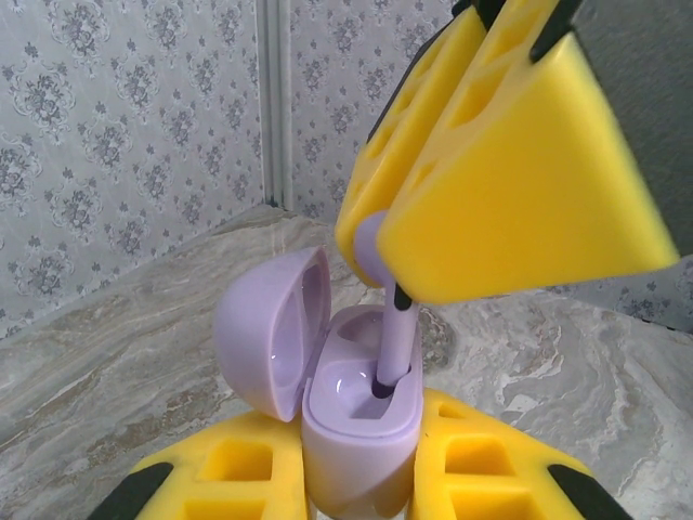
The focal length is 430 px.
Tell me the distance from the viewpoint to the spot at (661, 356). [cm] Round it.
50 cm.
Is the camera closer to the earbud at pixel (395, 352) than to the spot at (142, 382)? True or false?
True.
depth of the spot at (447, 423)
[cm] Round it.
7 cm.
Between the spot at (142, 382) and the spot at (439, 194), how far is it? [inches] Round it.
17 in.
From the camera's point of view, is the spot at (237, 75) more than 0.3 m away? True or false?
True.
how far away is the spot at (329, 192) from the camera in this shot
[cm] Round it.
81 cm.
